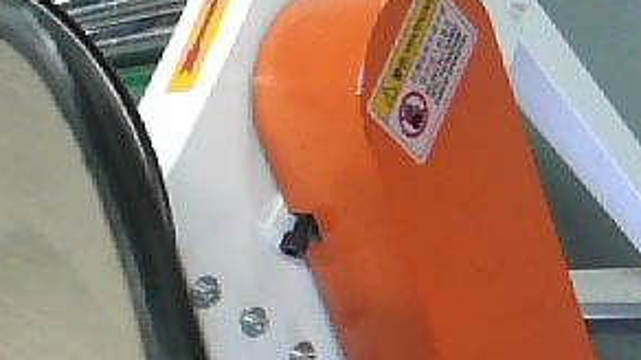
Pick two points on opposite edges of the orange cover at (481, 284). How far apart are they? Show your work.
True size ≈ 14.4 cm
Edges: (337, 330), (565, 258)
Size in pixels = √((565 − 337)² + (330 − 258)²) = 239 px
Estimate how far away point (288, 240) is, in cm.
60.6
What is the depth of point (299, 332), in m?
0.636
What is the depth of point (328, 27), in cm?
55.4
